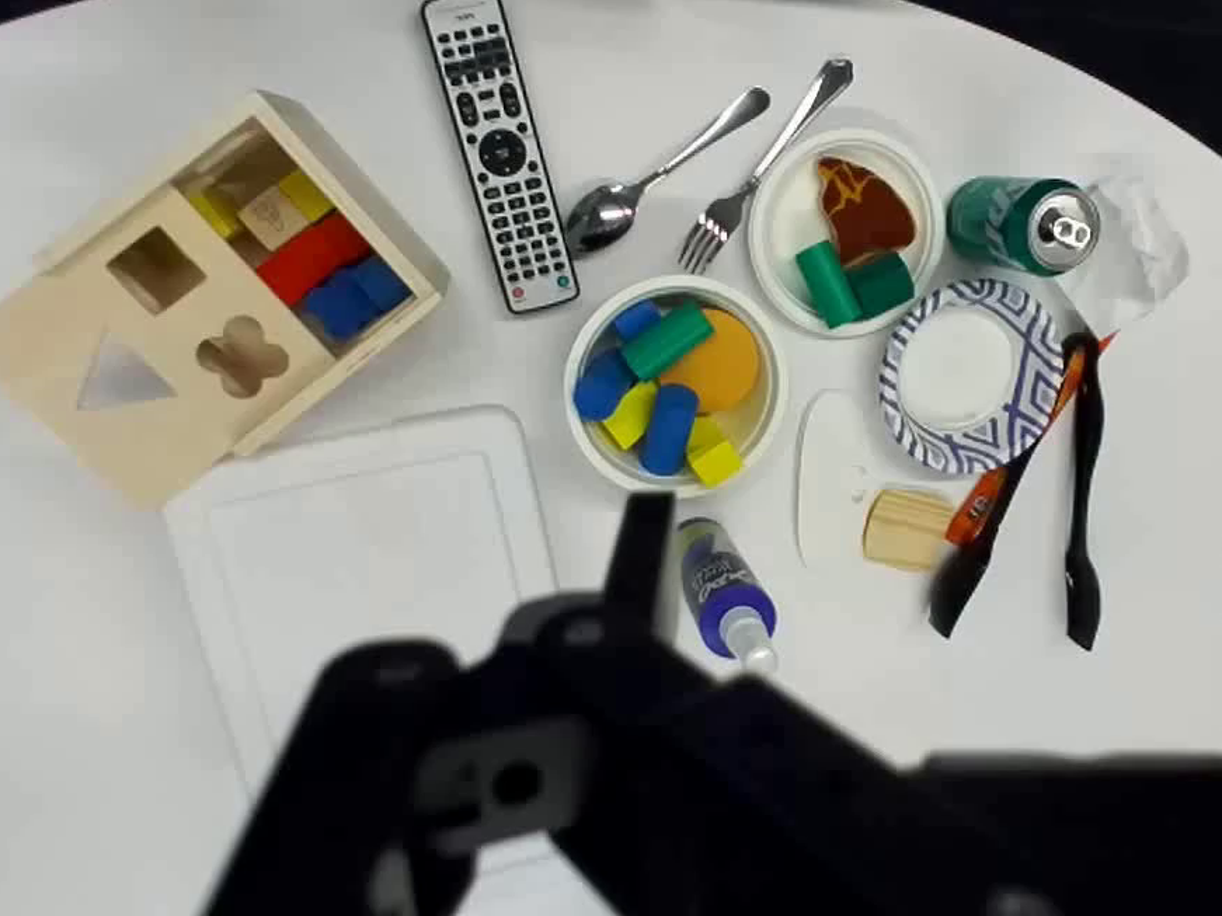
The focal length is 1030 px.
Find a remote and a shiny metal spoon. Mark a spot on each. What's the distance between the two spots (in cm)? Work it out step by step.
Remote: at (466, 20), depth ≈ 65.0 cm
Shiny metal spoon: at (603, 212), depth ≈ 69.5 cm
Offset across the image ≈ 13.8 cm
Depth offset = 69.5 − 65.0 = 4.5 cm
Straight-line distance = √(offset across the image² + depth offset²) = √(13.8² + 4.5²) = 14.5 cm
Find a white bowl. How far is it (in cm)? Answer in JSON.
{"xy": [754, 420], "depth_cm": 73.5}
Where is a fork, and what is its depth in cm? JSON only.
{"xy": [716, 223], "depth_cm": 73.4}
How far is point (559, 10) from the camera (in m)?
0.682
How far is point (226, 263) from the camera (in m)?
0.547
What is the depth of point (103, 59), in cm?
62.4
